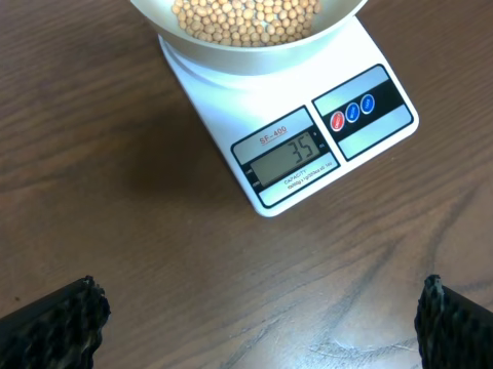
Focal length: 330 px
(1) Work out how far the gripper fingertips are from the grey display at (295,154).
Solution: about 171 mm
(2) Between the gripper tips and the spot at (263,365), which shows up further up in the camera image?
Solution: the gripper tips
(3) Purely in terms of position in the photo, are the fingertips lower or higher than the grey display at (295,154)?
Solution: lower
